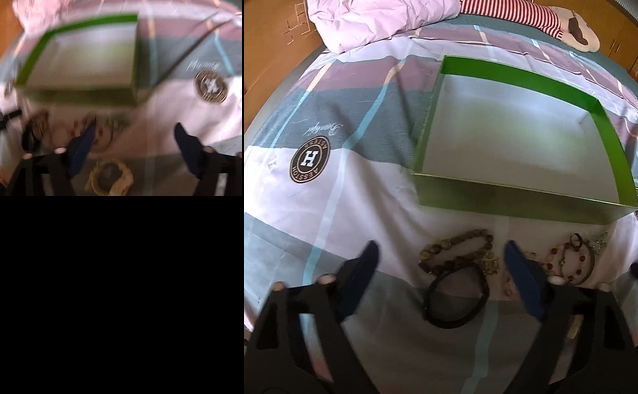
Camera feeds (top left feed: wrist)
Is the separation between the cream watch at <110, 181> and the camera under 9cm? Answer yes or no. no
